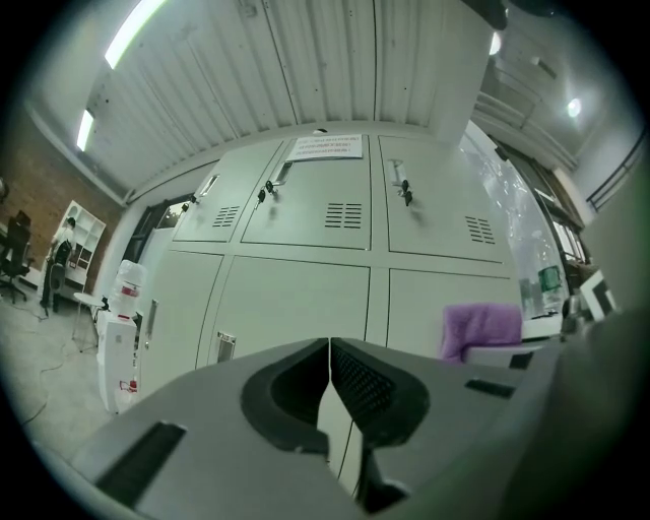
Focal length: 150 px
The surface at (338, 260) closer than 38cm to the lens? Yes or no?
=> yes
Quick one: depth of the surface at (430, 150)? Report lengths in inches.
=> 13.7
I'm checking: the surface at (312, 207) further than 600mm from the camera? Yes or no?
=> no
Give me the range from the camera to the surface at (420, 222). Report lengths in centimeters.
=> 26.0
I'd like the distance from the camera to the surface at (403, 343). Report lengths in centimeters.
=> 18.9
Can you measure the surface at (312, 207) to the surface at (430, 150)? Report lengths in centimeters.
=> 40.6
